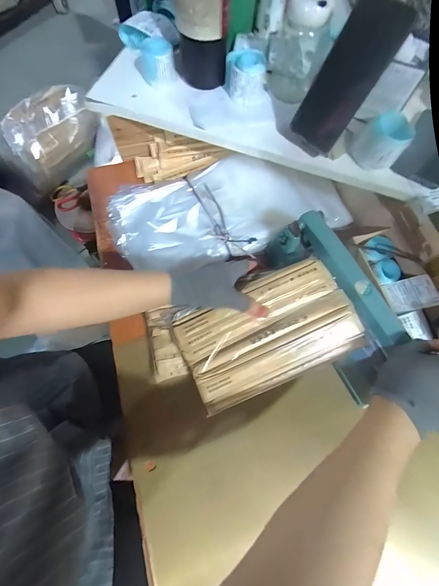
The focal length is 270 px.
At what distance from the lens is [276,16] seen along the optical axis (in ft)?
1.634

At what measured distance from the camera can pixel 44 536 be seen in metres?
0.198

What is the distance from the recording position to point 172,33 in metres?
0.474

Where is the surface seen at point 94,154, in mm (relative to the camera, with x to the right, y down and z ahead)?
(-406, -452, 868)

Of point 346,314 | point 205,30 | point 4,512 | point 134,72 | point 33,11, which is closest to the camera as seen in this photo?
point 4,512

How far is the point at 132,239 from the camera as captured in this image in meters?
0.490

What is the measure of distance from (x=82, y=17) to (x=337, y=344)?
7.489ft

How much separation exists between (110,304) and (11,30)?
2019 millimetres

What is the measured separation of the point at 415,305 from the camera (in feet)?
1.333

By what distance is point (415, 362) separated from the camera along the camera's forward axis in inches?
11.50

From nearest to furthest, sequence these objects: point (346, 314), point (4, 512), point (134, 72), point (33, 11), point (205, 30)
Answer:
1. point (4, 512)
2. point (346, 314)
3. point (205, 30)
4. point (134, 72)
5. point (33, 11)

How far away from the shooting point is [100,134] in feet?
2.796

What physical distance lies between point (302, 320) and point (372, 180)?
26.3cm

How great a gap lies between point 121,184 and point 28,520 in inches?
20.94

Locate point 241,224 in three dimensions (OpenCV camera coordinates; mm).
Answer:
(40, -126, 486)

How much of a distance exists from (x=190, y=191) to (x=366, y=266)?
0.337 m

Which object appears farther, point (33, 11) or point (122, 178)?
point (33, 11)

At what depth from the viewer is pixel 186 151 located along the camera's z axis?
1.783ft

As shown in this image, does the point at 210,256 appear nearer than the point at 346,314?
No

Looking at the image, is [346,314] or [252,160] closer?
[346,314]

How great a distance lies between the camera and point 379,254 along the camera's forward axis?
443 millimetres

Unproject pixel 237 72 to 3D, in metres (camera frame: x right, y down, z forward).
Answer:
(0.029, -0.355, 0.429)

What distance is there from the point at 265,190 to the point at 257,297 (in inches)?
9.59
